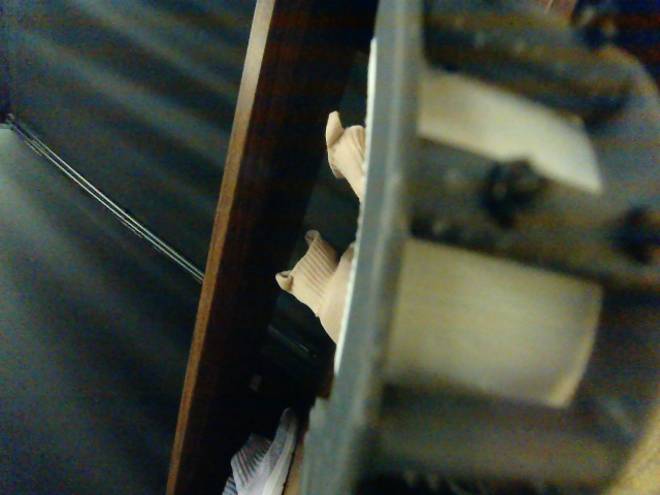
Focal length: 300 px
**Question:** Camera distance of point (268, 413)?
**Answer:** 33.1 centimeters

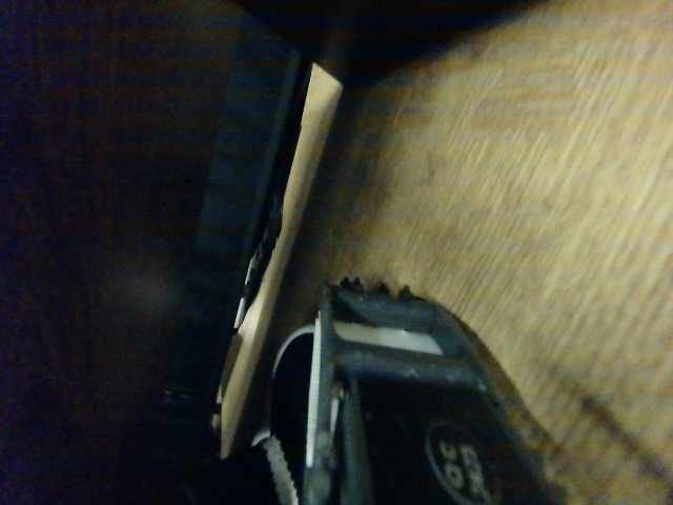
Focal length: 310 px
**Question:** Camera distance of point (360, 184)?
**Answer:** 16.9 centimeters

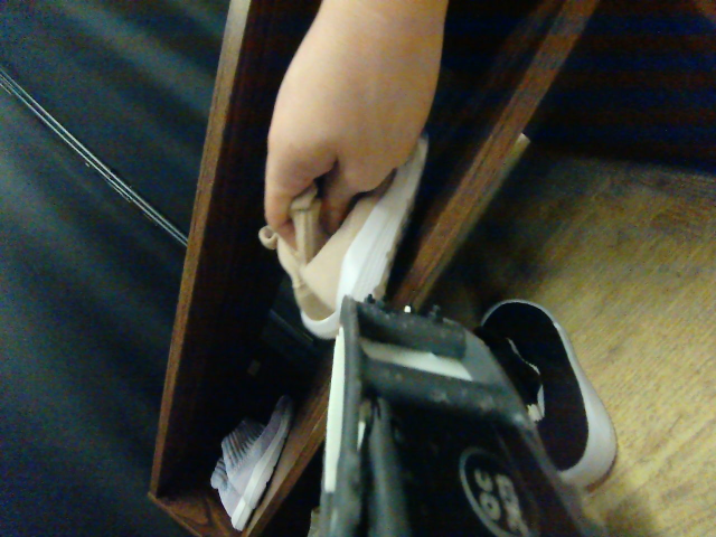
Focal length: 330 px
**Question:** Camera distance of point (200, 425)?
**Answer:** 31.8 centimeters

